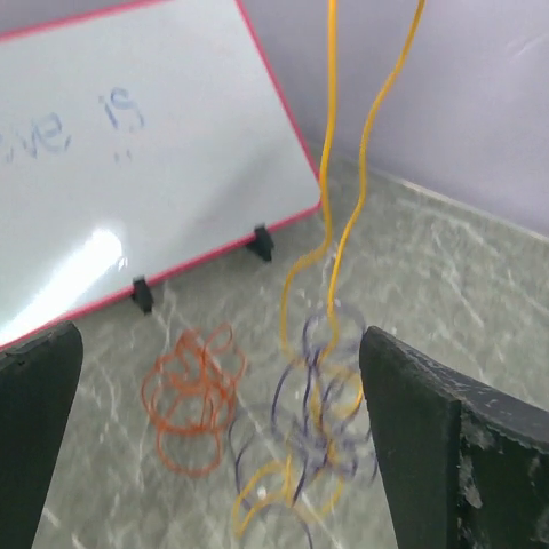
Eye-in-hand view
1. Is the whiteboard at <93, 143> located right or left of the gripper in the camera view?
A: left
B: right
A: left
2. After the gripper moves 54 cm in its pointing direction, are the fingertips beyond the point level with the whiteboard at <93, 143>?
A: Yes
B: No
A: Yes
